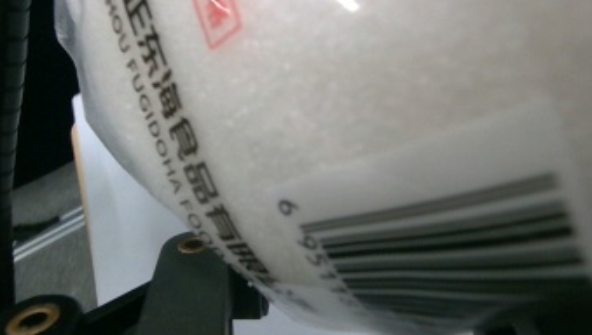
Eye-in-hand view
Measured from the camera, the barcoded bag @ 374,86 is 4.3 cm away.
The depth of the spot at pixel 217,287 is 7.2 cm.
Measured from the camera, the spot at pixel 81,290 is 99.5 cm away.
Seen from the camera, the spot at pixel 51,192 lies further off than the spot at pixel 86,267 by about 22.7 cm.
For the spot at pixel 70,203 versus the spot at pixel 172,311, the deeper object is the spot at pixel 70,203.
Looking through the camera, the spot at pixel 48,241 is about 113.0 cm away.
